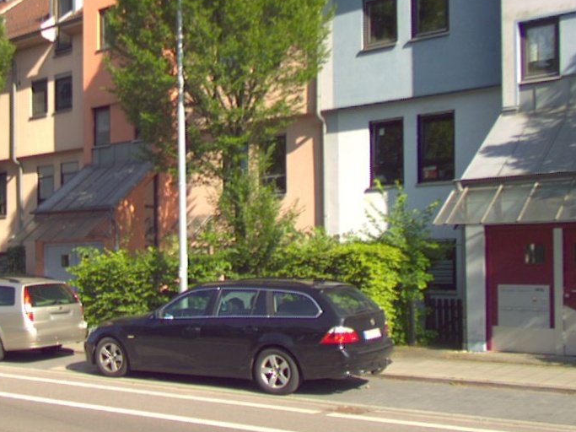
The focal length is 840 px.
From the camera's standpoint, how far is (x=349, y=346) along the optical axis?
1119cm

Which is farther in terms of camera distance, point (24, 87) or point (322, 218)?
point (24, 87)

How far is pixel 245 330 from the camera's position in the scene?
454 inches

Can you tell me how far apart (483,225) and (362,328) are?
4.96 metres

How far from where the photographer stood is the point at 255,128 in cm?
1755

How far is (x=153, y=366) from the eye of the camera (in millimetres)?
12409

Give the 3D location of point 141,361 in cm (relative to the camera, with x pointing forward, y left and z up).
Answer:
(1257, 220, -215)

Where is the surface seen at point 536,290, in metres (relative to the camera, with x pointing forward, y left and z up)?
(15.35, -4.03, -1.23)

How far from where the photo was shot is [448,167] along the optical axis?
63.2 feet

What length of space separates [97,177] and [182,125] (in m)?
7.58

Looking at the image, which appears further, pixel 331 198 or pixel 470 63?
pixel 331 198

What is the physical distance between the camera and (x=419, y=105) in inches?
771

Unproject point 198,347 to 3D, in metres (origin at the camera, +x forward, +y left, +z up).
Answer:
(11.92, 1.26, -1.80)

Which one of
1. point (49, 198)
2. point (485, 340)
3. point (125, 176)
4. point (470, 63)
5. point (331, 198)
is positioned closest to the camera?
point (485, 340)

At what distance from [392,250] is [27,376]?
7.25 metres

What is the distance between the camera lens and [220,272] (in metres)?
16.7

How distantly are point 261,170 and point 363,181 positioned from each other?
335 centimetres

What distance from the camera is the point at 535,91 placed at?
57.0 ft

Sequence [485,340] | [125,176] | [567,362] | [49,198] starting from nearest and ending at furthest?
[567,362], [485,340], [125,176], [49,198]

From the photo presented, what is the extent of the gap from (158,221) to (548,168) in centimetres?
1351

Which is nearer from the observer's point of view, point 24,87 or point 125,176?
point 125,176

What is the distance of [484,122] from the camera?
61.8 feet

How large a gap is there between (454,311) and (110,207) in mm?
8645
